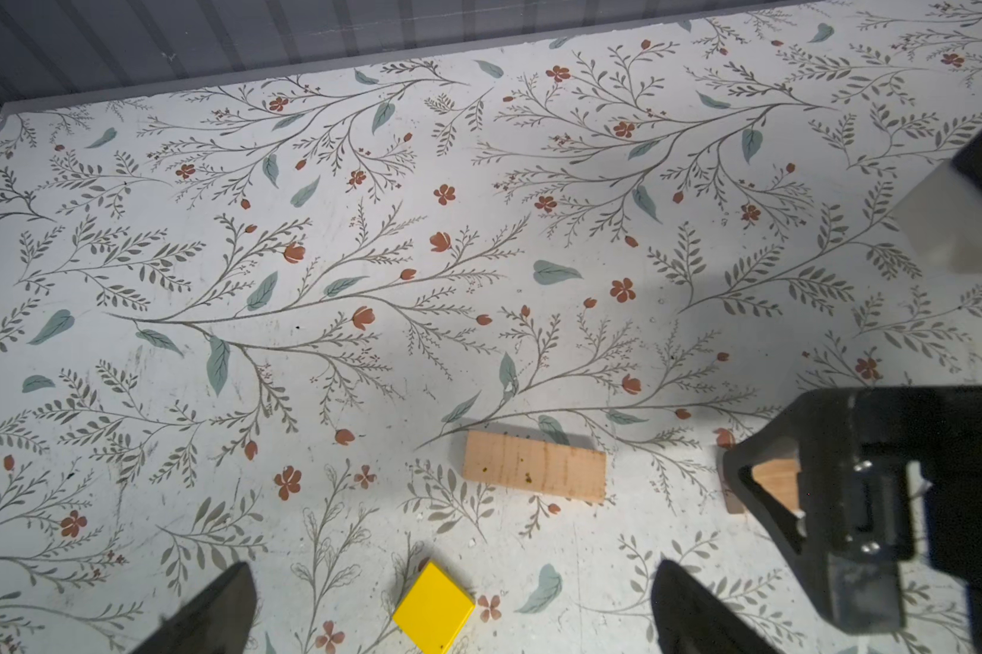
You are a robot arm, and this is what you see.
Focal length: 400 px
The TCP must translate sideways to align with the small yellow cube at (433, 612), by 0.7 centimeters to the left.
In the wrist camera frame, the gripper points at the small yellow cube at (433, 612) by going down.
